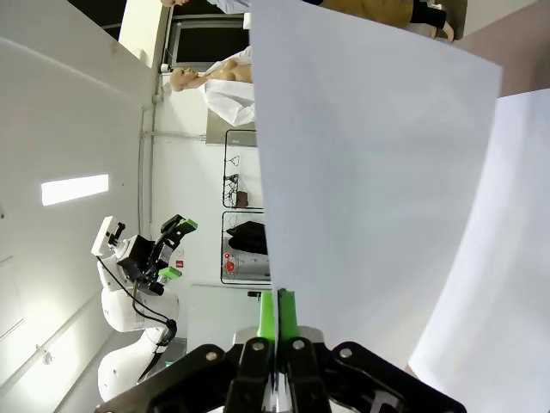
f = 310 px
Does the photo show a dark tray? No.
